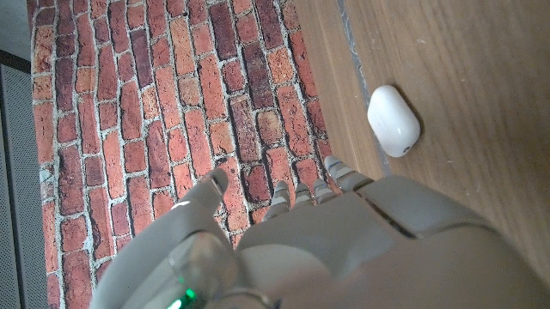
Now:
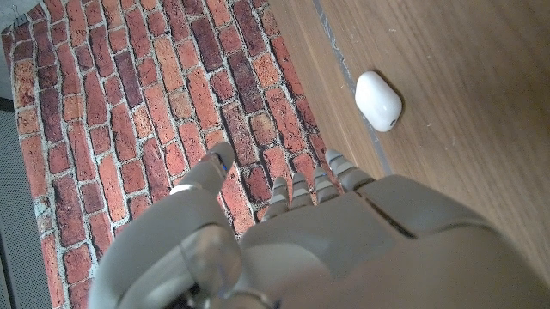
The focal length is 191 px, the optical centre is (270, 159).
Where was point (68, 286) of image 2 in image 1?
[62, 254]
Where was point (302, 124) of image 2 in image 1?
[310, 127]
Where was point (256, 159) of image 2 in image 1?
[258, 157]
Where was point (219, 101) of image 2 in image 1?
[228, 92]
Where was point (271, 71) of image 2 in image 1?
[285, 67]
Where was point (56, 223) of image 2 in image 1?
[57, 191]
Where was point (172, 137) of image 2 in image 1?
[177, 123]
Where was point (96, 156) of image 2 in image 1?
[102, 131]
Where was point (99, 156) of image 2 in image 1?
[105, 131]
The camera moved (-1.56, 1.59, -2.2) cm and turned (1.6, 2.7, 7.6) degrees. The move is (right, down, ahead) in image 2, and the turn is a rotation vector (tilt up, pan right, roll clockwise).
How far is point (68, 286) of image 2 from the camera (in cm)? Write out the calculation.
In image 1: (62, 254)
Lens distortion: small, but non-square pixels can throw off triangulation
Depth by eye ≈ 51.8 cm
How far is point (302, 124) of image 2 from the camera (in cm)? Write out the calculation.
In image 1: (310, 127)
Lens distortion: small
With the camera's turn undone = (310, 127) rotated by (-1.6, -2.7, -7.6) degrees = (296, 128)
Shift in x = 296 − 302 = -6 px, too small to triangulate
Depth by eye ≈ 52.8 cm
